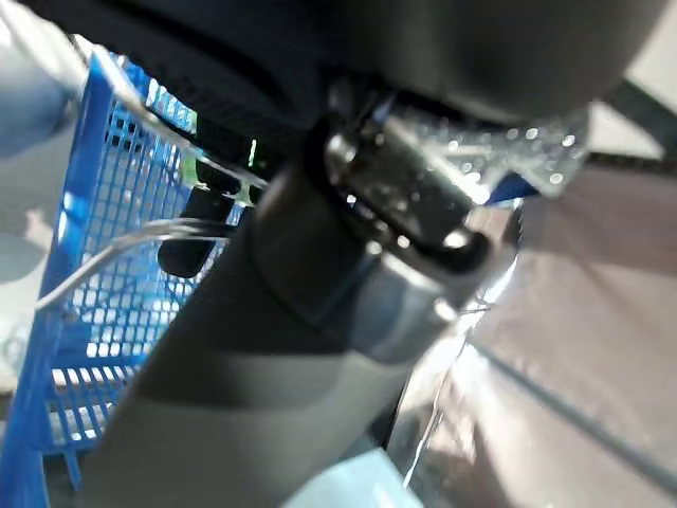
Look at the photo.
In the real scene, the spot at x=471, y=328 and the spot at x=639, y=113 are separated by 63.8 cm, point to point.
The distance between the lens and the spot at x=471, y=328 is 82.5 cm.
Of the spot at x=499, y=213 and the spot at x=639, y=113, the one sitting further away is the spot at x=499, y=213.
